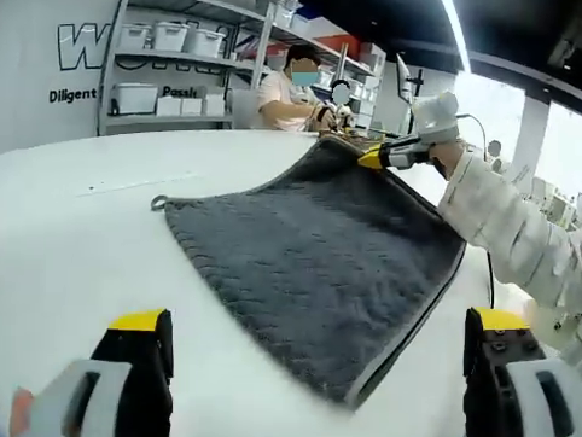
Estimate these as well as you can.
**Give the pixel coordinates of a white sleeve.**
<516, 236>

